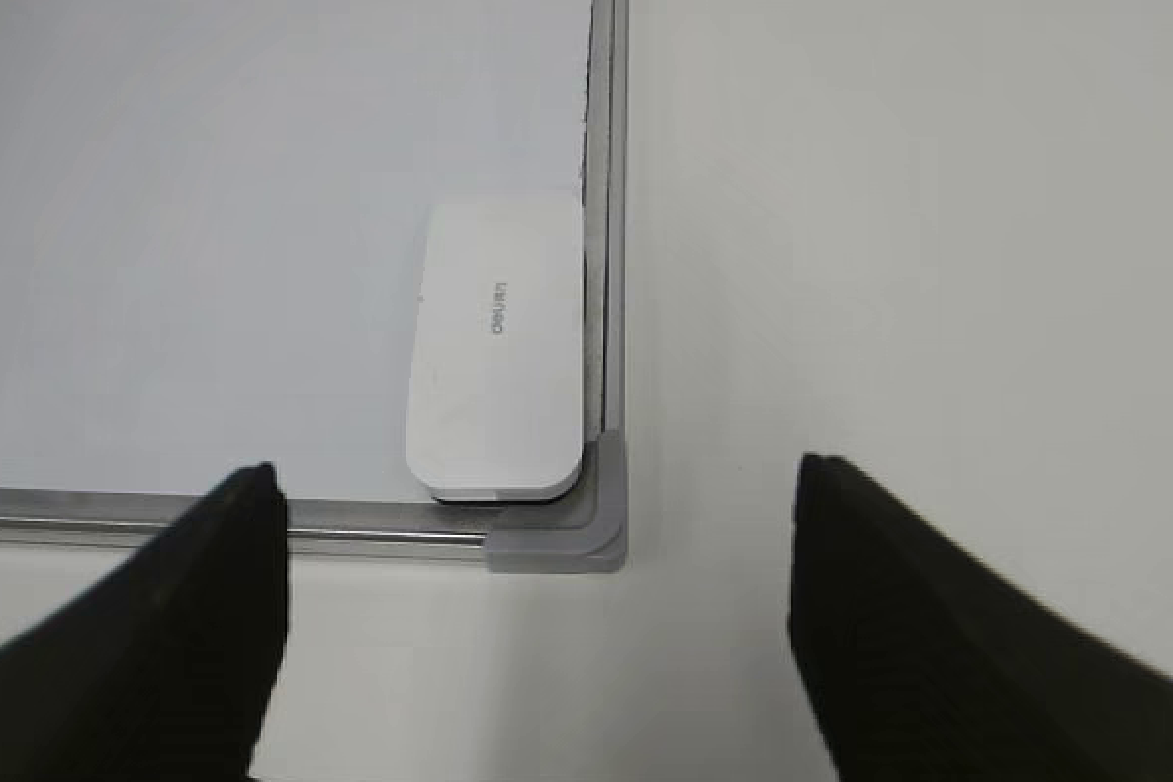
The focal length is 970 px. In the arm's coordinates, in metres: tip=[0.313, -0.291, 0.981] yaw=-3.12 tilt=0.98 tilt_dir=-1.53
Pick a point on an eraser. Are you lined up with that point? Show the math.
Eraser: pixel (497, 349)
Spot straight below the gripper: (549, 773)
Gap right in the image ≈ -0.015 m
Gap up in the image ≈ 0.136 m
Image right, in the arm's axes = (cos(yaw), sin(yaw)) = (cos(-3.12), sin(-3.12)) = (-1.000, -0.022)
Image up, in the arm's axes = (-sin(yaw), cos(yaw)) = (0.022, -1.000)
Move = gap right × image right + gap up × image up = -0.015 × (-1.000, -0.022) + 0.136 × (0.022, -1.000) = (0.018, -0.136) m
New position = tip + move = (0.313, -0.291) + (0.018, -0.136) = (0.331, -0.427) m
Distance to move = √(0.018² + (-0.136)²) = 0.137 m
Lined up (within 0.02 m)? 0.137 ≥ 0.02, so no
